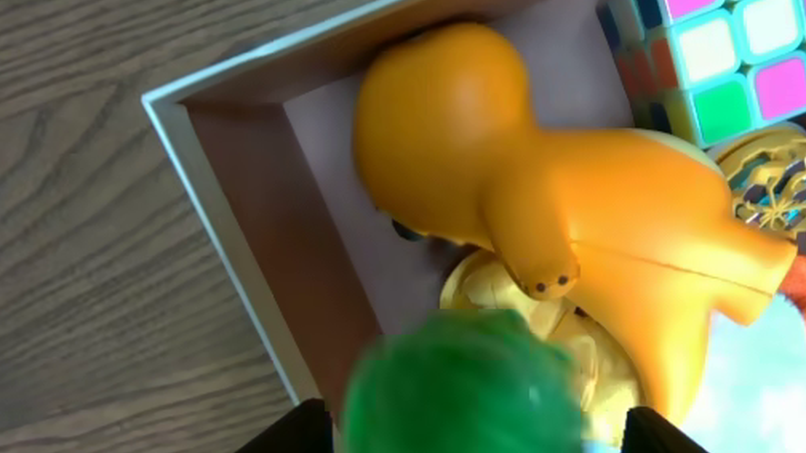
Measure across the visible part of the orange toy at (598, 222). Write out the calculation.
Physical size ≈ 12.0 cm
Edge pixels: (377, 61), (718, 310)
Size in the image = √((718 − 377)² + (310 − 61)²) = 422 px
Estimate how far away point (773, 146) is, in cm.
17.0
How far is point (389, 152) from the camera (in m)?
0.16
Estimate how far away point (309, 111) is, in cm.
20.2
